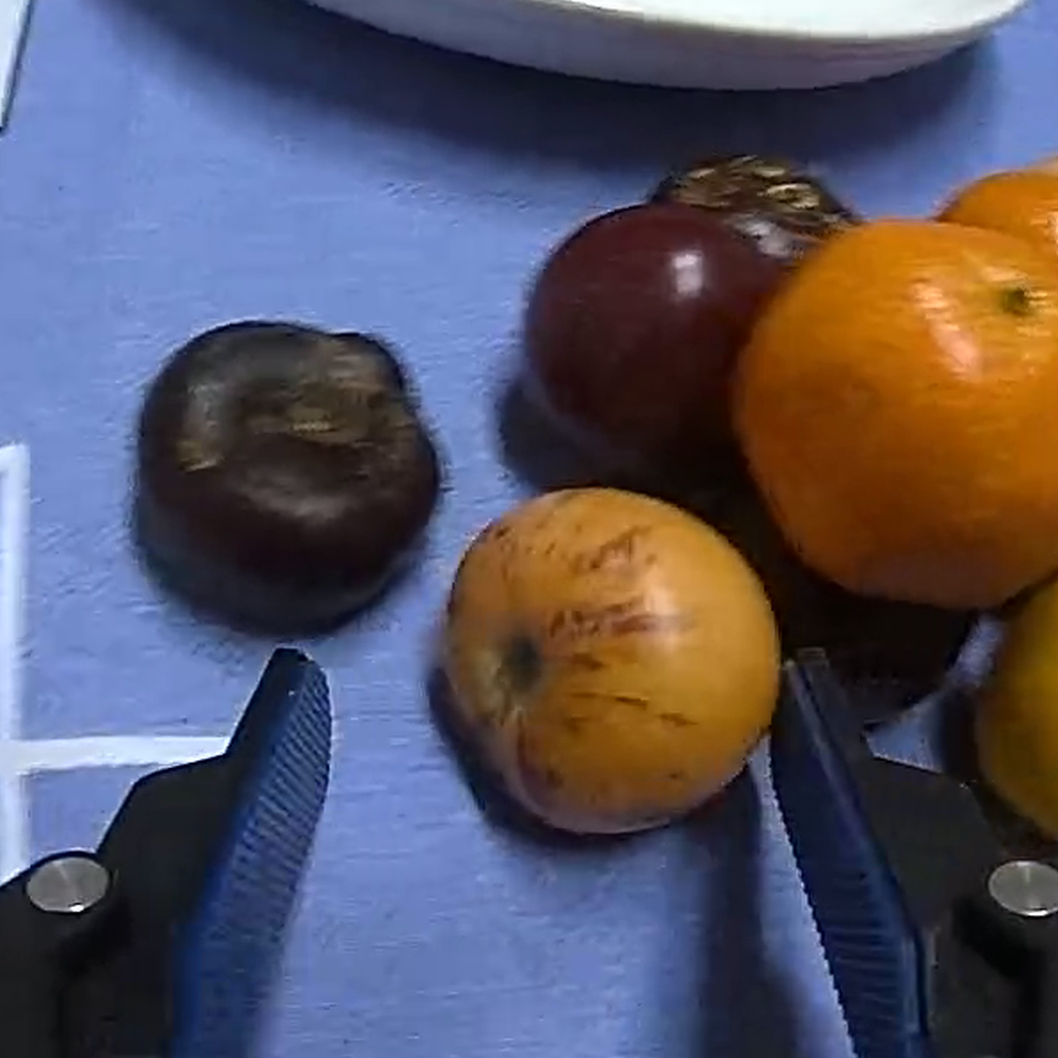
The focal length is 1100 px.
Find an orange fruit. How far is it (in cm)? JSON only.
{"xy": [934, 403], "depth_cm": 10.7}
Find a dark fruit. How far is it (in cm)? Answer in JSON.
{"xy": [291, 476], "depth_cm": 12.7}
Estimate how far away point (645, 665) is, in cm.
10.8
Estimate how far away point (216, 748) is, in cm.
12.4
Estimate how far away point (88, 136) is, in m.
0.191
